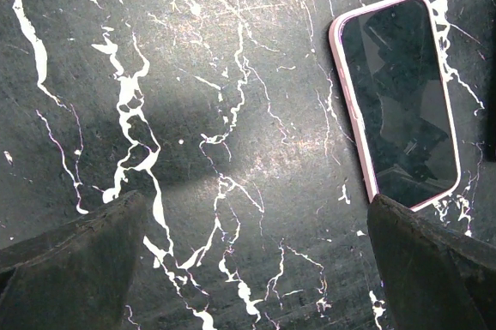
Hey, is the hand aimed at the phone at [383, 36] to within about 0.05 m? -> Nope.
How far forward until the jaws are level with the phone at [383, 36] (meters)? -> Around 0.136 m.
